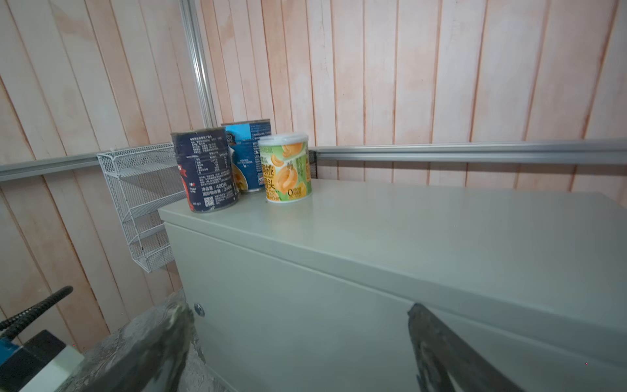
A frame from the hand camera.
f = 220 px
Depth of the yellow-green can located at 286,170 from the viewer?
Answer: around 30.8cm
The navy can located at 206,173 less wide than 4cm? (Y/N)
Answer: N
